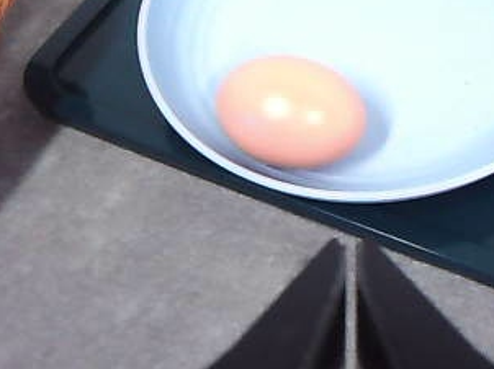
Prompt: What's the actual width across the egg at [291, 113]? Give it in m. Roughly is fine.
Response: 0.06 m.

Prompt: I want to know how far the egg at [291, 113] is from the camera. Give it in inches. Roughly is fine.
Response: 11 in.

